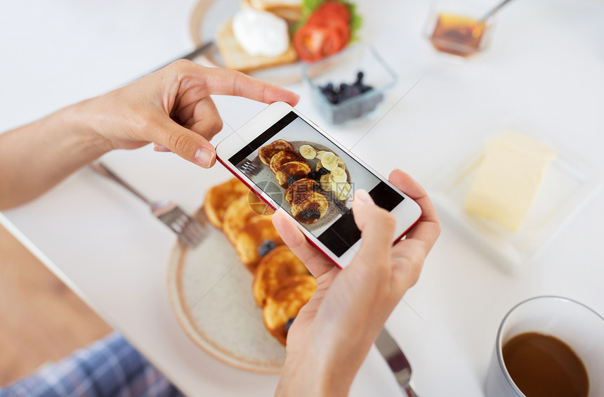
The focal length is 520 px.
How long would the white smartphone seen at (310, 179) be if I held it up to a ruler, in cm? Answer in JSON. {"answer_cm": 14.8}
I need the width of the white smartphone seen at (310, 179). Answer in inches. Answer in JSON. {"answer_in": 2.5}
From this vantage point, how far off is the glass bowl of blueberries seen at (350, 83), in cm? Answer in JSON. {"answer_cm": 66.9}
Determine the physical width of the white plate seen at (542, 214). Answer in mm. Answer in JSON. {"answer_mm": 151}
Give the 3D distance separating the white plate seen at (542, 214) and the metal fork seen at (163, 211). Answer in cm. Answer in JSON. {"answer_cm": 41.6}
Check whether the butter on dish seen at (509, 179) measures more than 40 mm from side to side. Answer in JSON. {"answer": true}
